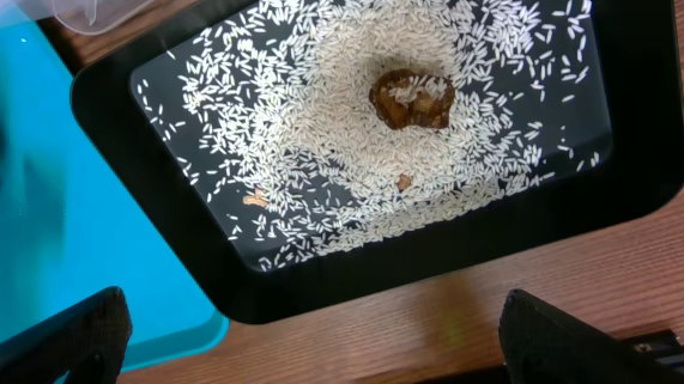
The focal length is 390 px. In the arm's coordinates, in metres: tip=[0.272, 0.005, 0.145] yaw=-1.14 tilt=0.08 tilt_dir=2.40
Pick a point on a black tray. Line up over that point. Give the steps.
Black tray: pixel (592, 200)
Going straight down, the gripper lands at: (333, 114)
Offset right in the image ~ 0.151 m
Offset up in the image ~ -0.043 m
Image right, in the arm's axes = (cos(yaw), sin(yaw)) = (cos(-1.14), sin(-1.14)) = (0.418, -0.909)
Image up, in the arm's axes = (-sin(yaw), cos(yaw)) = (0.909, 0.418)
Move = offset right * image right + offset up * image up = 0.151 * (0.418, -0.909) + (-0.043) * (0.909, 0.418) = (0.024, -0.155) m
New position = tip + move = (0.272, 0.005) + (0.024, -0.155) = (0.296, -0.150) m
Distance to move = sqrt(0.024**2 + (-0.155)**2) = 0.157 m
Lined up to begin with (within 0.02 m)? 0.157 >= 0.02, so no
